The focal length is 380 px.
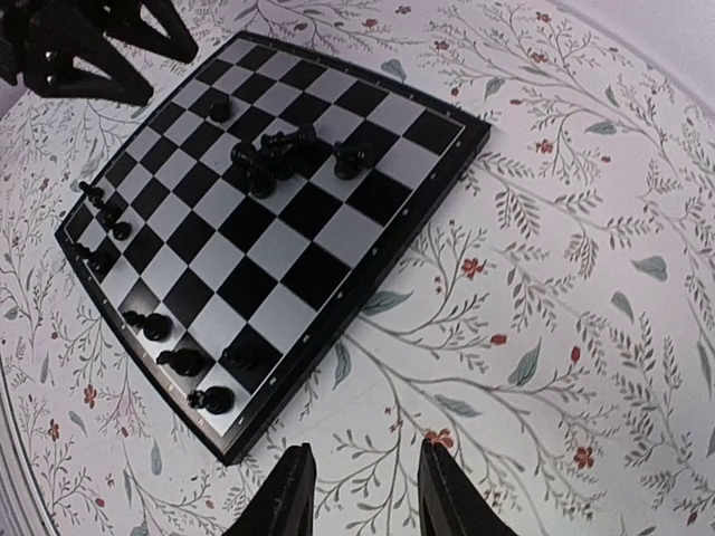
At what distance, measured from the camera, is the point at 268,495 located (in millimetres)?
68

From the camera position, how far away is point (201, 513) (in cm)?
20.1

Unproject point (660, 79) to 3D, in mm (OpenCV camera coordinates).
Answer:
(291, -179, 258)

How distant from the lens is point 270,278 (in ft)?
0.76

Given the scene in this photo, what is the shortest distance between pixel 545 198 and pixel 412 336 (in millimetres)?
131

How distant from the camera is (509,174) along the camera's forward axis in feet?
0.81

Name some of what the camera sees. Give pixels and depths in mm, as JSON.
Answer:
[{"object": "desk", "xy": [536, 370], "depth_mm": 202}]

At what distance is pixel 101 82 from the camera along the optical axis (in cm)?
16.1

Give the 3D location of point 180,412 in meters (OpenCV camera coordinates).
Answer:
(-0.113, 0.093, 0.210)

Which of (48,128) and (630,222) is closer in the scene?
(630,222)

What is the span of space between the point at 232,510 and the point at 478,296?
207 millimetres

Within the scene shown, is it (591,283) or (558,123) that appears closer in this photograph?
(591,283)

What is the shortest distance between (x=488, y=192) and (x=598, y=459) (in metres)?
0.19

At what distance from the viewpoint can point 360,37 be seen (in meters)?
0.32

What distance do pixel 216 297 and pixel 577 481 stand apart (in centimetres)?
25.1

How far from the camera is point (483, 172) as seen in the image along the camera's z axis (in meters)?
0.25

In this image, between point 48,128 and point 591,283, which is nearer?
point 591,283

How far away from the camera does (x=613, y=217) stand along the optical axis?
0.735 ft
